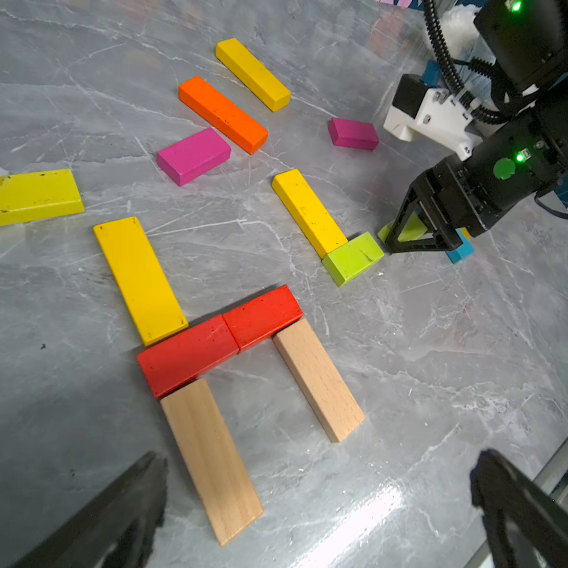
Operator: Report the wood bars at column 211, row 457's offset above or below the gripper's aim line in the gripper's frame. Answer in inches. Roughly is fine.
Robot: Go 4 inches down.
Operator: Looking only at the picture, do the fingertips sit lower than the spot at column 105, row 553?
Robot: No.
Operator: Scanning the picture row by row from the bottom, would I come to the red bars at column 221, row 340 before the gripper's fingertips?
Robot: No.
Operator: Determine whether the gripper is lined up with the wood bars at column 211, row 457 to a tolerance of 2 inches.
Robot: No.
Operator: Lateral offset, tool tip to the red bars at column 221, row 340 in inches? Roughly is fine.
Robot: It comes to 3 inches to the left.
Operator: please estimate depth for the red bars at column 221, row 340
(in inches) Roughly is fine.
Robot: 9 inches, roughly.
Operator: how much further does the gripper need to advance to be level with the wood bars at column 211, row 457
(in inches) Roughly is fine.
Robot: 3 inches forward.
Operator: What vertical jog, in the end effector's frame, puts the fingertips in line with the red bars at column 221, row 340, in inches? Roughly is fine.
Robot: You'd move 2 inches down.
